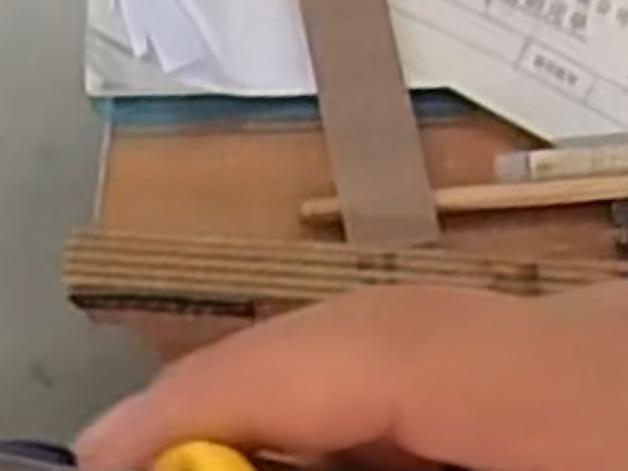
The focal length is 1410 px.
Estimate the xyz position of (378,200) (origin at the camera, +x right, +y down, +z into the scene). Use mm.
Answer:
(20, -11, 430)

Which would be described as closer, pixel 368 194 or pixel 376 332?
pixel 376 332

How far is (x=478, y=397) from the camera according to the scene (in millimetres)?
182

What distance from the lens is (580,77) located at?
44.4 cm

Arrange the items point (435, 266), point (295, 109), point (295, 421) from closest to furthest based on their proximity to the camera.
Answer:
point (295, 421), point (435, 266), point (295, 109)

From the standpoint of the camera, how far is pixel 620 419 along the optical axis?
182mm

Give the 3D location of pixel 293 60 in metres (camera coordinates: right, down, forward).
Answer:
(-0.006, -0.056, 0.450)

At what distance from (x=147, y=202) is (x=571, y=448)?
11.06 inches

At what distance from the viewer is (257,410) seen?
0.590ft

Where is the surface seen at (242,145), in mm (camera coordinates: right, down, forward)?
(-23, -29, 452)

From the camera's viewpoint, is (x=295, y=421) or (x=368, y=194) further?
(x=368, y=194)

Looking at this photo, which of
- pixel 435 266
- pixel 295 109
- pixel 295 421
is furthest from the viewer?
pixel 295 109

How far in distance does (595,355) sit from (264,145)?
27.7cm

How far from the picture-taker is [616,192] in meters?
0.433

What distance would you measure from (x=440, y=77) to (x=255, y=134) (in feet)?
0.203

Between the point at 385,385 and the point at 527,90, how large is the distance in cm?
27.9

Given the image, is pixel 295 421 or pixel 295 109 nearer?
pixel 295 421

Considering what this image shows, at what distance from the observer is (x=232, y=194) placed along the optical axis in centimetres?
44.5

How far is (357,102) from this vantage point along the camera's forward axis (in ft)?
1.444

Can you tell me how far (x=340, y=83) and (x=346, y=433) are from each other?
0.272m

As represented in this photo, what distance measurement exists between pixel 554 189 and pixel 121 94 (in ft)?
0.461

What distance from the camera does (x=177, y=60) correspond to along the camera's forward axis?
0.442 meters

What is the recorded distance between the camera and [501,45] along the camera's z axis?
44.6 cm
